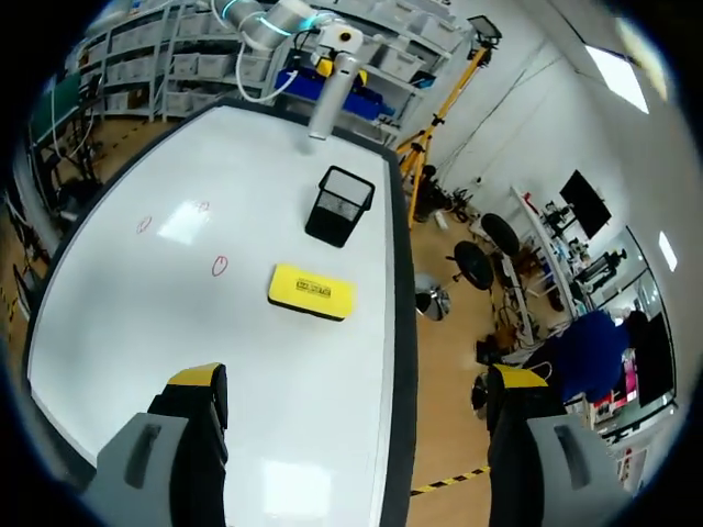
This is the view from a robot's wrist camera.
### How broad is the yellow eraser seen at (297, 290), in millimeters?
53

### How long is the yellow eraser seen at (297, 290) in actual size, in millimeters?
112

### What's the depth to the yellow eraser seen at (297, 290), in millimeters?
285

